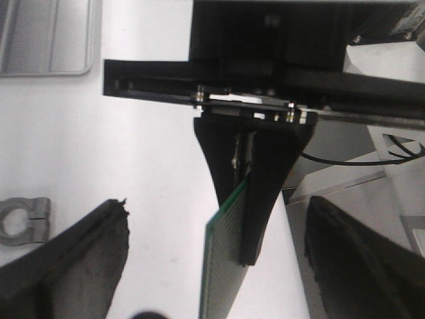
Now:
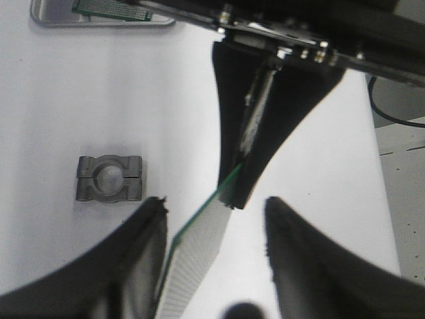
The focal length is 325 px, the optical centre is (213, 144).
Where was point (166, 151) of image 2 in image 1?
[75, 190]
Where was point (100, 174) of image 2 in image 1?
[6, 217]
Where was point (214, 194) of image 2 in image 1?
moved
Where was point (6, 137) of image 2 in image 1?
out of view
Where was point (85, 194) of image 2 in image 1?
out of view
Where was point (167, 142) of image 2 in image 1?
[77, 182]
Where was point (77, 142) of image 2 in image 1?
out of view
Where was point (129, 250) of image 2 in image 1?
on the gripper
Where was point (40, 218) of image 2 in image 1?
out of view
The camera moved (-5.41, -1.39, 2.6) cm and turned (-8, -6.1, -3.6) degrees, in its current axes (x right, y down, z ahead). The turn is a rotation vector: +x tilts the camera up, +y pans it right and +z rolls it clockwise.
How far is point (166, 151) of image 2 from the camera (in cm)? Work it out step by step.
Match in image 1: (75, 190)
Lens distortion: small
Without the rotation = (75, 190) rotated by (8, 6.1, 3.6) degrees = (114, 136)
Disparity in x = 114 - 166 = -52 px
Pixels from centre = 114 - 213 = -99 px
Depth = (focal length * move right - pixels from centre * move ahead) / disparity = (325 * (-5.41) - (-99) * 2.6) / (-52) = (-1758.25 - (-257.4)) / (-52) = -1500.85 / (-52) = 28.9 cm
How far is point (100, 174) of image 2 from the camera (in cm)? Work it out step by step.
Match in image 1: (6, 217)
Lens distortion: small
Without the rotation = (6, 217) rotated by (8, 6.1, 3.6) degrees = (52, 157)
Disparity in x = 52 - 100 = -48 px
Pixels from centre = 52 - 213 = -161 px
Depth = (focal length * move right - pixels from centre * move ahead) / disparity = (325 * (-5.41) - (-161) * 2.6) / (-48) = (-1758.25 - (-418.6)) / (-48) = -1339.65 / (-48) = 27.9 cm
